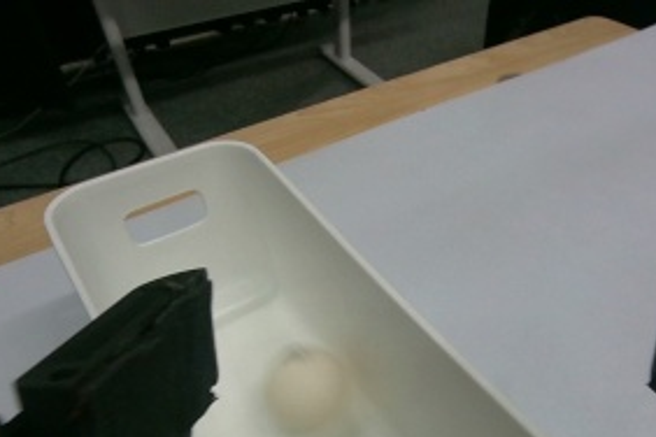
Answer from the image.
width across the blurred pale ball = 41 millimetres.
